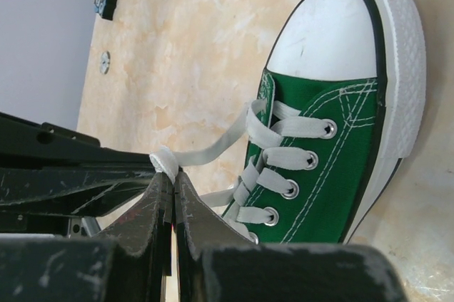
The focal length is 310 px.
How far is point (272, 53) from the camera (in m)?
0.19
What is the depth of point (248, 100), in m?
0.25
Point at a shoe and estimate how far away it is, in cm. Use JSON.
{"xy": [329, 122], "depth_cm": 14.5}
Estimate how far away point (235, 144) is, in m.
0.26
